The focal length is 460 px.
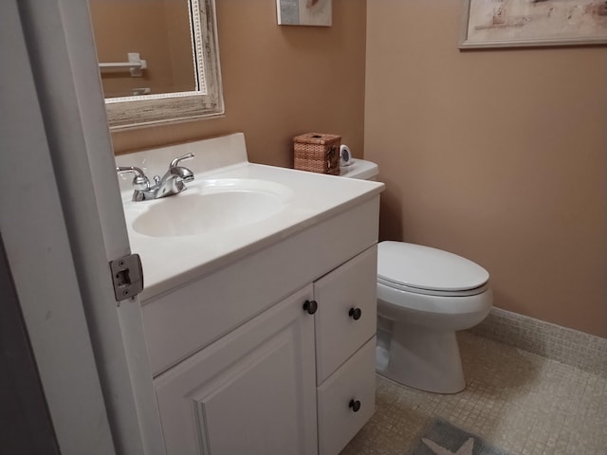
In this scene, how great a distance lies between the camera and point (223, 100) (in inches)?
53.4

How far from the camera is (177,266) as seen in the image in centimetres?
71

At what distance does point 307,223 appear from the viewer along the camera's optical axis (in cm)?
92

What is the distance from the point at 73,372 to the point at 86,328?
0.04 metres

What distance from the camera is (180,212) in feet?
3.69

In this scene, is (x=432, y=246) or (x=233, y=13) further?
(x=432, y=246)

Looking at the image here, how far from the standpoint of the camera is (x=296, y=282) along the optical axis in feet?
3.14

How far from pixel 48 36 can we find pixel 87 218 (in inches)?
6.3

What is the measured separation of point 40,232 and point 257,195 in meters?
0.80

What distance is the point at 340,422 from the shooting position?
1.23 metres

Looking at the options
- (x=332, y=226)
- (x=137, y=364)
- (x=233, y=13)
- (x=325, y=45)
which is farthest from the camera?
(x=325, y=45)

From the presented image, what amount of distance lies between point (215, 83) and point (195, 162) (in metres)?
0.24

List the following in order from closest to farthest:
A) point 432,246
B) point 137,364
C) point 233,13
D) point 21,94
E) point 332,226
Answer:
point 21,94 < point 137,364 < point 332,226 < point 233,13 < point 432,246

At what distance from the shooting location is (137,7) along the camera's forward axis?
3.71 ft

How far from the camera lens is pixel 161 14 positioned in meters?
1.18

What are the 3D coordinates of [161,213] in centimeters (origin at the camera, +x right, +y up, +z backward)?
(-34, 3, -108)

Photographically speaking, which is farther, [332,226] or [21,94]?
[332,226]

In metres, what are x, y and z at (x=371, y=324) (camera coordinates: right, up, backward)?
(0.19, -0.27, -1.29)

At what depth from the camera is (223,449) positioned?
87 centimetres

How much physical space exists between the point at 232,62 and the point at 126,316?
104cm

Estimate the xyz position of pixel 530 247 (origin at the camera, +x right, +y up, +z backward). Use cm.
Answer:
(86, -8, -173)

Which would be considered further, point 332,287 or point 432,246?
point 432,246

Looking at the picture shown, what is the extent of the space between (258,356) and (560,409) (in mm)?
1189
